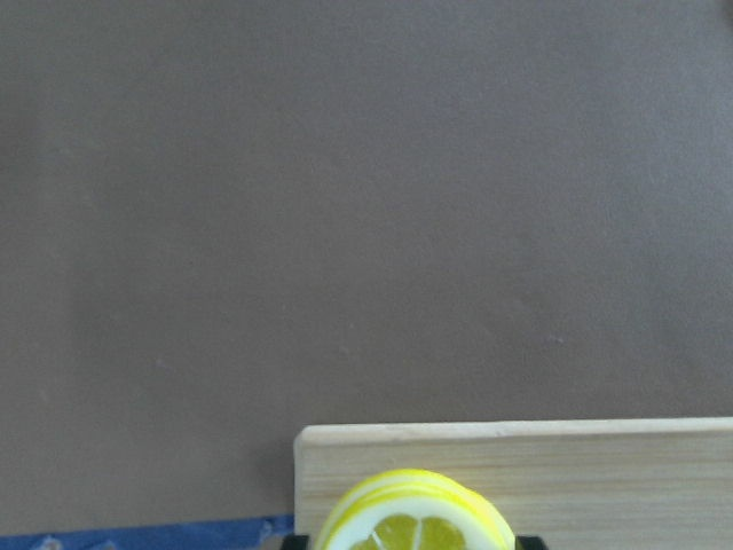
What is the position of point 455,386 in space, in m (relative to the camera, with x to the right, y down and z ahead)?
(0.031, 0.040, 0.186)

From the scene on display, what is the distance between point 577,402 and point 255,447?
113 mm

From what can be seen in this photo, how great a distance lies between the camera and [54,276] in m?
0.196

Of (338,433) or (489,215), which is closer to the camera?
(338,433)

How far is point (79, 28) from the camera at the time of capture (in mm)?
208

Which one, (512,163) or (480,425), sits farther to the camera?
(512,163)

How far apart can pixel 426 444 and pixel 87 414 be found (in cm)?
12.1

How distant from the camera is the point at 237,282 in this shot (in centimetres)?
19.4

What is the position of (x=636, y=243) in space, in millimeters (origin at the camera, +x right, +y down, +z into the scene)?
(97, -11, 191)

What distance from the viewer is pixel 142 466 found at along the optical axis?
0.186m

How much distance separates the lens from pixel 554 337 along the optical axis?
0.188 metres

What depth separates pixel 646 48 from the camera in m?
0.200

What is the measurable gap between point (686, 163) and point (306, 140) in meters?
0.141

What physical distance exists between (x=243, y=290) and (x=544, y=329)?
0.109 metres

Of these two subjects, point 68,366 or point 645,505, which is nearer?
point 645,505

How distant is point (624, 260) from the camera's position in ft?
0.625

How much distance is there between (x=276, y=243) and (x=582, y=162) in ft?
0.383

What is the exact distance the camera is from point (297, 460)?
171mm

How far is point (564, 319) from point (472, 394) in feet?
0.139

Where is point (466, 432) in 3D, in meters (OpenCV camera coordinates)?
(0.032, 0.051, 0.170)

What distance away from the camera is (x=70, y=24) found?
0.208m
